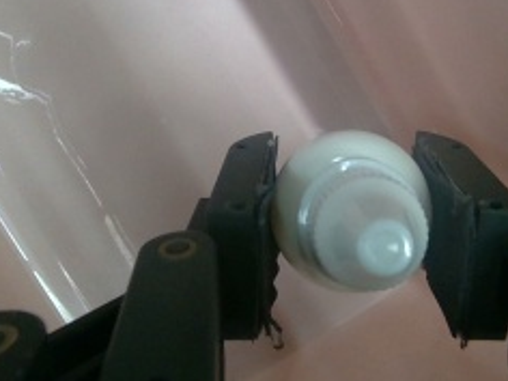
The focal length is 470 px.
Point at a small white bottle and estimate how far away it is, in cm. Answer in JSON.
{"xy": [356, 220], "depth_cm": 7.8}
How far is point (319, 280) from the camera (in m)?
0.084
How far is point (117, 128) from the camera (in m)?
0.175
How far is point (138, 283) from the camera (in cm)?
6.2
